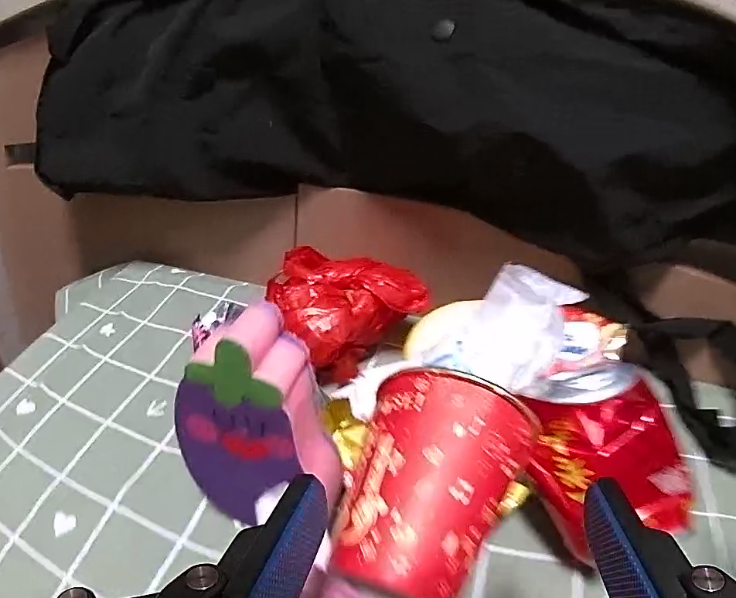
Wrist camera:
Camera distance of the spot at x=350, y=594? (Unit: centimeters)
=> About 14.9 centimeters.
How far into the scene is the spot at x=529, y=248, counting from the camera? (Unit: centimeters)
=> About 33.1 centimeters.
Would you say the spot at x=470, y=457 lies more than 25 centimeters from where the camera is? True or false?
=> False.
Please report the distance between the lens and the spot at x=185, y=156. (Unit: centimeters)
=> About 34.7 centimeters.
